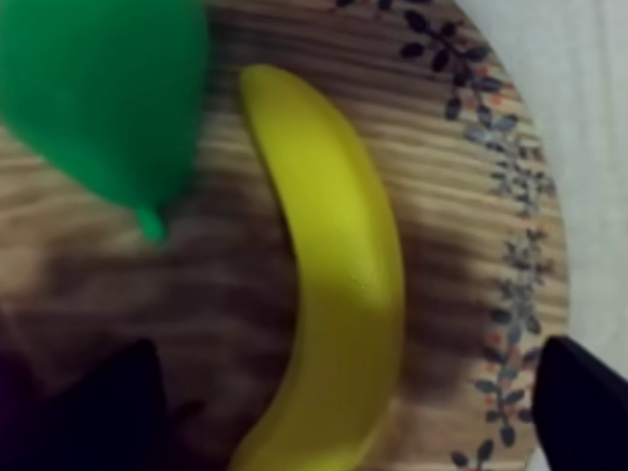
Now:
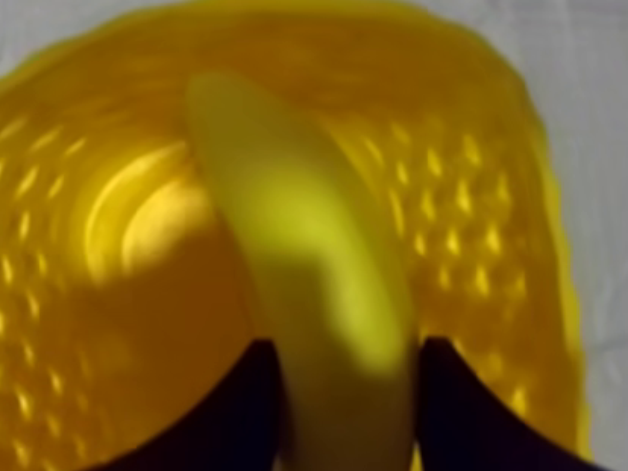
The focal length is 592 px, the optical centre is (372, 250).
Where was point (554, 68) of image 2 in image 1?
out of view
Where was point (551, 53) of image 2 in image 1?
out of view
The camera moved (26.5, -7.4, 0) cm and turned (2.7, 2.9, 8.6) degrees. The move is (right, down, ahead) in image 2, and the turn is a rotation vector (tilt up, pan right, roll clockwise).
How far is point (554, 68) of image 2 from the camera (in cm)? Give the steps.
Match in image 1: out of view, so can't triangulate
Depth ~ 26.9 cm
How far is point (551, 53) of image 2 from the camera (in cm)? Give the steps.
Match in image 1: out of view, so can't triangulate
Depth ~ 26.9 cm
